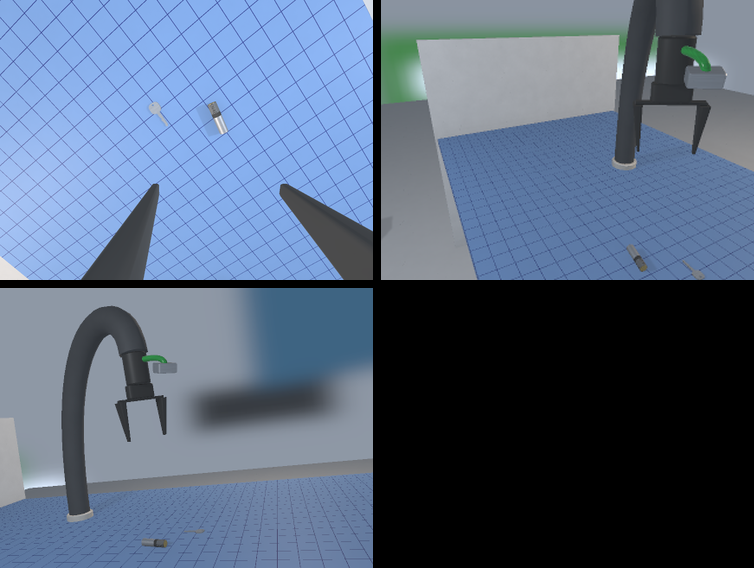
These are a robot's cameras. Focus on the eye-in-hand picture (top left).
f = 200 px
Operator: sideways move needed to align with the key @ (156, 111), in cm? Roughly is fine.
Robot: left 8 centimeters
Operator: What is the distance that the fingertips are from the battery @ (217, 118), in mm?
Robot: 248 millimeters
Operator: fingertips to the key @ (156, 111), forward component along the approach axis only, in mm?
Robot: 263 millimeters
